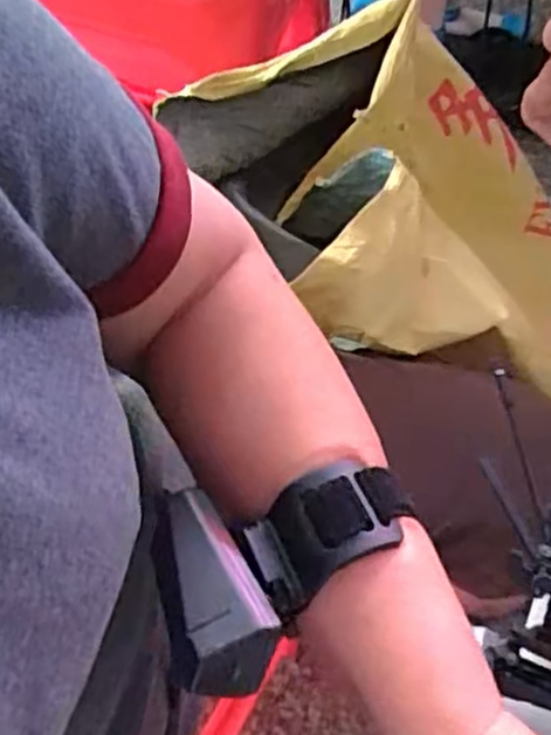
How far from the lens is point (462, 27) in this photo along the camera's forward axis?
4.583 ft

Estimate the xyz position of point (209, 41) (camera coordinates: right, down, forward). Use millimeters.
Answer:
(-65, -321, 760)

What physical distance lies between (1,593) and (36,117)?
13.3 centimetres

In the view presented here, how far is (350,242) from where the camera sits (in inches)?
21.35

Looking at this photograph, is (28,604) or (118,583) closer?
(28,604)

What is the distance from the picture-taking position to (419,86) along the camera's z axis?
68.2cm

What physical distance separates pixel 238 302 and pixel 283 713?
747 mm

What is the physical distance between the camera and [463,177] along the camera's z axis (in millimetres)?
728

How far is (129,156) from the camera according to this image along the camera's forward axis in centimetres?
26.8

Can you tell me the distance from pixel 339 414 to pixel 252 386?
0.036m

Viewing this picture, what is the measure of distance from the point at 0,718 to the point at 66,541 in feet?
0.147

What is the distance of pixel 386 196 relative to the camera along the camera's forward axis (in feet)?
1.781

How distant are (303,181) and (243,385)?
0.391 m

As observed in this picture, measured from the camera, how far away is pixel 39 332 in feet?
0.762

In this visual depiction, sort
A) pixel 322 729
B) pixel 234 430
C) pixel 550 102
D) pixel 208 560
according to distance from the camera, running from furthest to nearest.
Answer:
pixel 550 102 > pixel 322 729 > pixel 234 430 > pixel 208 560

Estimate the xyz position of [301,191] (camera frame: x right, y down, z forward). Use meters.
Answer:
(0.022, -0.151, 0.670)

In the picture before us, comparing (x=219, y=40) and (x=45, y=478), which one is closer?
(x=45, y=478)

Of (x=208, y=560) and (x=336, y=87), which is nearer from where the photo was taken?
(x=208, y=560)

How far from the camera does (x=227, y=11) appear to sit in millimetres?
741

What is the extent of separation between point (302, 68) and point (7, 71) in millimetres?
460

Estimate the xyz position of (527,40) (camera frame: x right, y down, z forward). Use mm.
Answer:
(440, -571, 1343)

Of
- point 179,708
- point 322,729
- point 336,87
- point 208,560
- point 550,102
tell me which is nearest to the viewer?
point 208,560

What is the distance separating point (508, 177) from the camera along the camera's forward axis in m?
0.751
